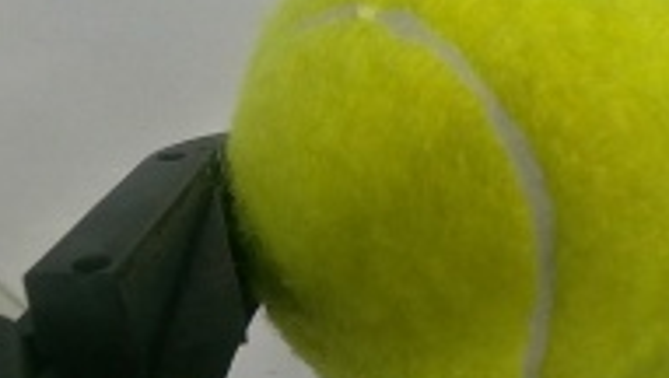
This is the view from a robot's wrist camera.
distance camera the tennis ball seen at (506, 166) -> 78 mm.
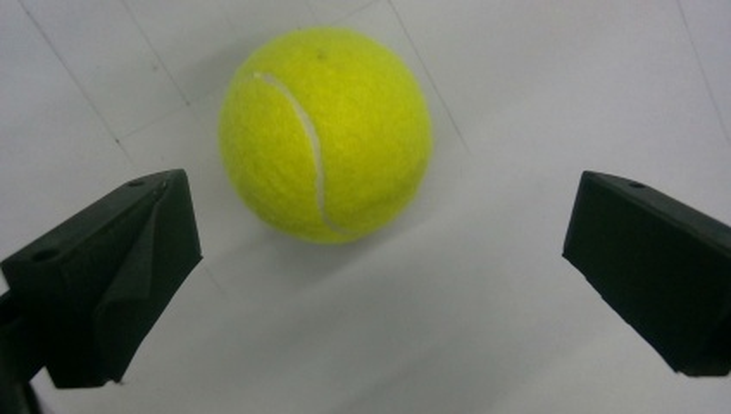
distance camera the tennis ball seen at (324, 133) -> 91 mm.
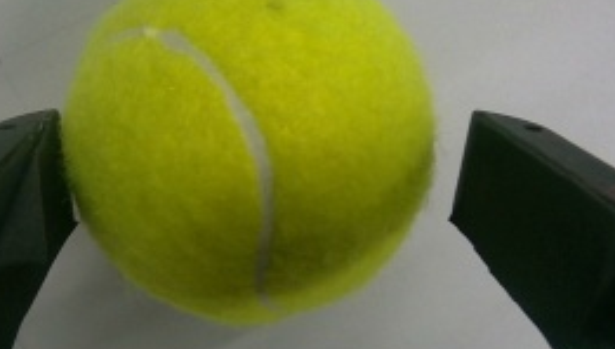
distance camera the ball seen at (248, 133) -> 64 mm.
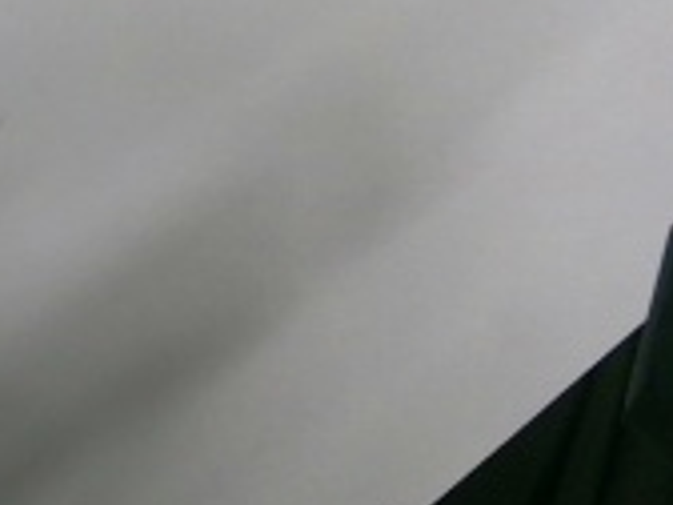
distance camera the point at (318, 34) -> 128 mm.
